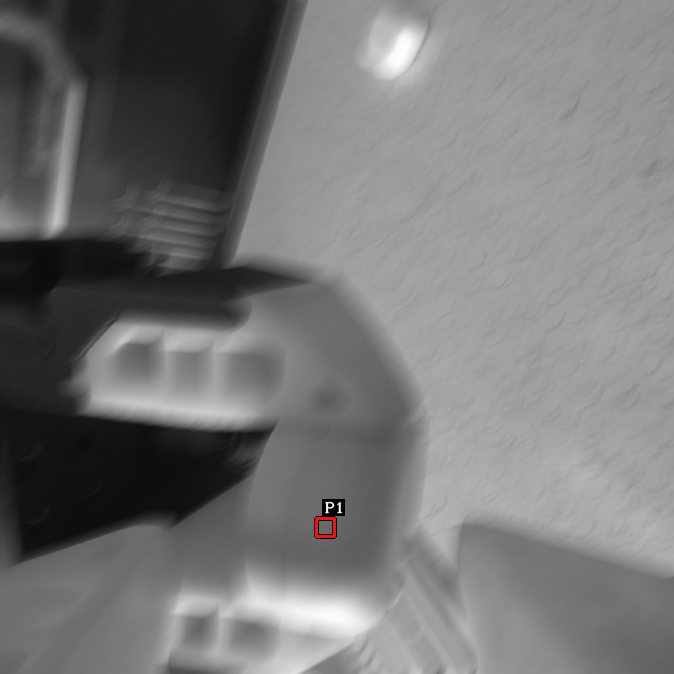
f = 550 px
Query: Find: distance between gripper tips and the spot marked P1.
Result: 5 mm
